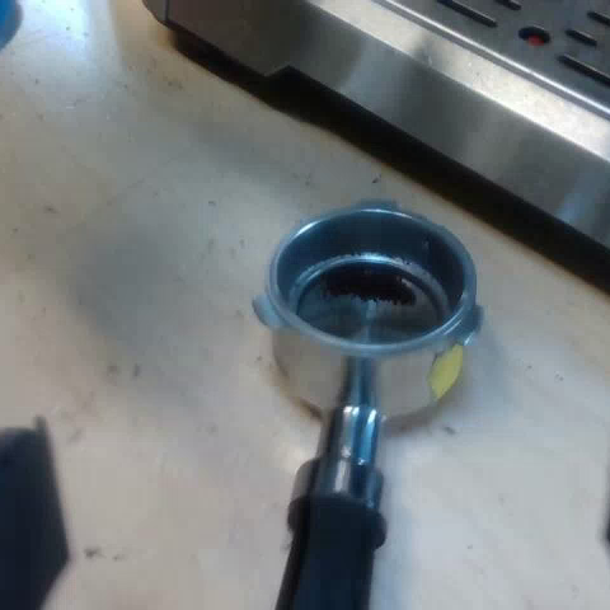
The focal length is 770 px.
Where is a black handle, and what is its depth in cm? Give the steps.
Location: (338, 533)
Endpoints: (291, 550), (372, 561)
Size in the image = √((372 − 291)² + (561 − 550)²) = 82 px
Actual size ≈ 1.9 cm
Depth = focal length × actual size ÷ size in the image = 770 × 1.9 ÷ 82 = 17.8 cm
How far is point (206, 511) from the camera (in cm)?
21.4
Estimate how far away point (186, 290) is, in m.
0.261
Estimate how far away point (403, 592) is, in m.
0.204
